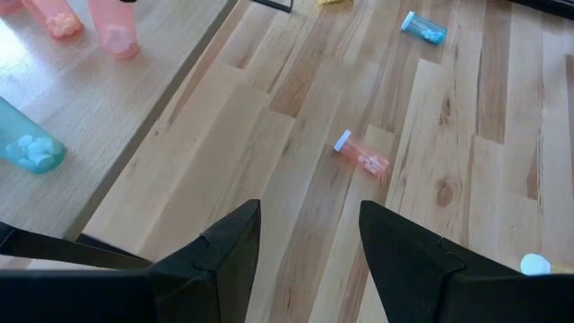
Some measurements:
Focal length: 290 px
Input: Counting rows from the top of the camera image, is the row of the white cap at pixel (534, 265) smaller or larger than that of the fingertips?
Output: larger
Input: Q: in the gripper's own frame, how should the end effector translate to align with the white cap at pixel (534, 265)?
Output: 0.244 m right / 0.145 m down
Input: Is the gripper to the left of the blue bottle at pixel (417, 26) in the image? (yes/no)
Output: yes
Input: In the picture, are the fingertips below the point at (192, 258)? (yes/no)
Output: no
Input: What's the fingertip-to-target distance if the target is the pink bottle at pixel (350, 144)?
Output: approximately 0.241 m
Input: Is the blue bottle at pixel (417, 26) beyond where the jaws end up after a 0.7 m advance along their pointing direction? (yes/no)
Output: no
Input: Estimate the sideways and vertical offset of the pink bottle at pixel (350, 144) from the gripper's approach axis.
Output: 0.060 m right / 0.039 m down
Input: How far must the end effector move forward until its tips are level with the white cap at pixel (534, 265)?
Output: approximately 0.148 m
